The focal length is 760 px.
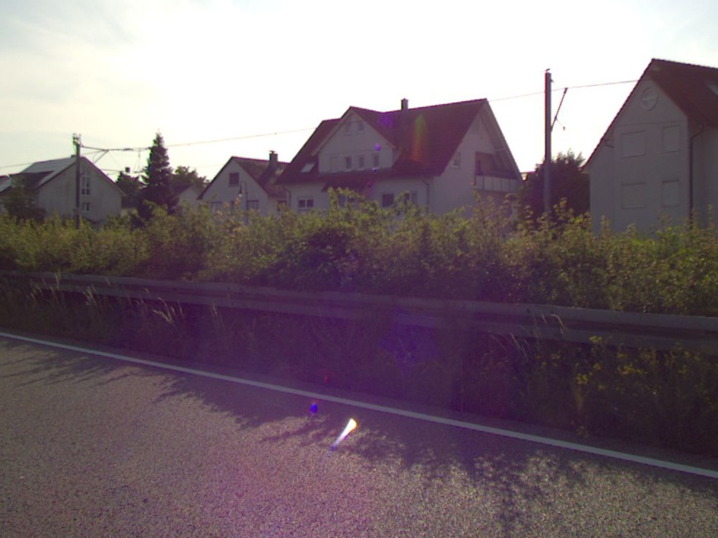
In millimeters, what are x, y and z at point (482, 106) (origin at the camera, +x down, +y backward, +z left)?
(-11108, -52544, -8677)

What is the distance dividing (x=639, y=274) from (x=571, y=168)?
162 feet

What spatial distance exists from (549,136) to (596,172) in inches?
858

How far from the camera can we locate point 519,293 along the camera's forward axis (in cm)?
683

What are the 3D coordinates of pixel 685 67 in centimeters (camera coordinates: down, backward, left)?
(-1095, -4182, -1821)

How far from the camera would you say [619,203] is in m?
42.2

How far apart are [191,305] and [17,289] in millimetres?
4012

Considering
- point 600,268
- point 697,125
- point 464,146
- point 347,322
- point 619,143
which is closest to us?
point 600,268

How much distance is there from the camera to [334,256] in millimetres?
8412

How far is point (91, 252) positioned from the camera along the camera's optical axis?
12.3 m

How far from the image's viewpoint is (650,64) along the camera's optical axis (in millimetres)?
41049

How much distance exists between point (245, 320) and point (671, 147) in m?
35.3

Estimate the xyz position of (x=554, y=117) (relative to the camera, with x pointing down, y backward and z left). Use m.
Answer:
(-4.91, -24.96, -6.51)

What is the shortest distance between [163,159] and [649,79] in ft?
139

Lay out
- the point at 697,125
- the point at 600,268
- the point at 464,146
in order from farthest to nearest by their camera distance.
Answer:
the point at 464,146 > the point at 697,125 > the point at 600,268

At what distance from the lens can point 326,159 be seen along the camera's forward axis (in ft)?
183

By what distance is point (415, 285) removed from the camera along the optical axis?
7.37 meters

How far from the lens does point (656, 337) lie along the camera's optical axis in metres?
5.78

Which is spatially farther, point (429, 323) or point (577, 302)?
point (429, 323)

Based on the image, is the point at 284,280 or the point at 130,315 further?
the point at 130,315

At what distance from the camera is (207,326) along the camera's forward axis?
33.3 ft

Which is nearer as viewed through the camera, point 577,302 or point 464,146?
point 577,302

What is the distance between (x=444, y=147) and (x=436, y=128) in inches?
111
